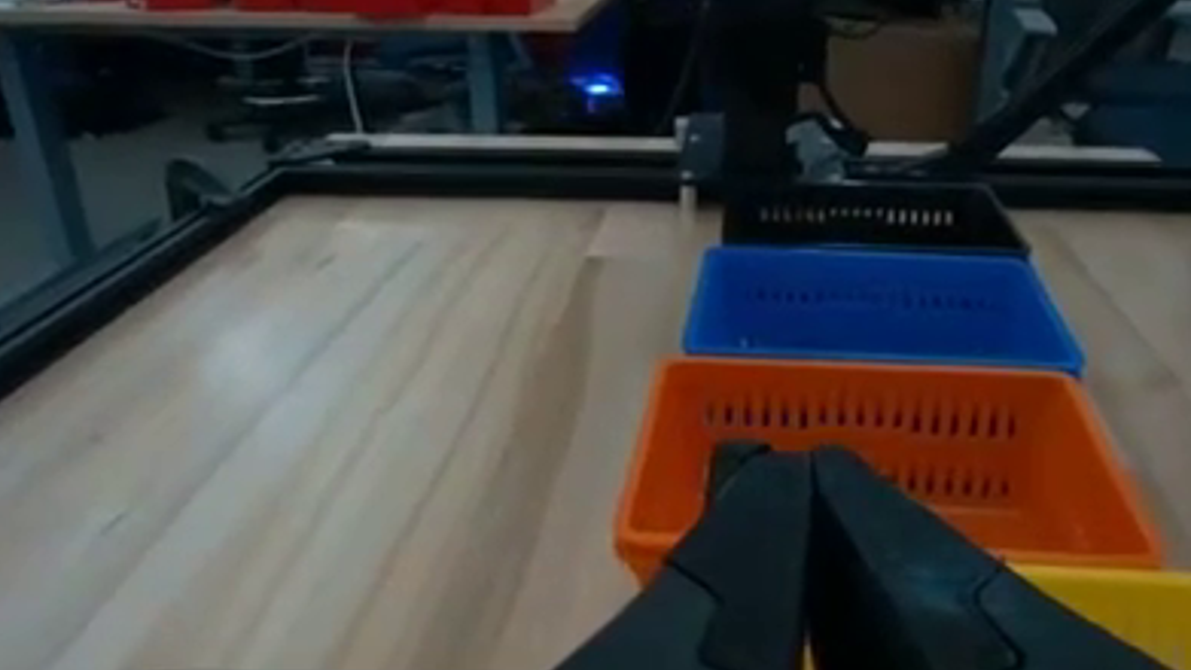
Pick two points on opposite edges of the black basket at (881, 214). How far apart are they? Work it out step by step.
True size ≈ 15.0 cm
Edges: (727, 207), (1010, 221)
Size in pixels = √((1010 - 727)² + (221 - 207)²) = 283 px
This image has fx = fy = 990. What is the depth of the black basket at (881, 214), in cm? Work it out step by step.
Distance from the camera = focal length × true size / size in pixels = 990 × 15.0 / 283 = 52.5 cm
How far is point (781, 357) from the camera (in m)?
0.364
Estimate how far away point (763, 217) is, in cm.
53.1
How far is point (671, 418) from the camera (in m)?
0.348
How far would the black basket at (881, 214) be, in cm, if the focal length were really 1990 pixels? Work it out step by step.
Distance from the camera = focal length × true size / size in pixels = 1990 × 15.0 / 283 = 105.5 cm
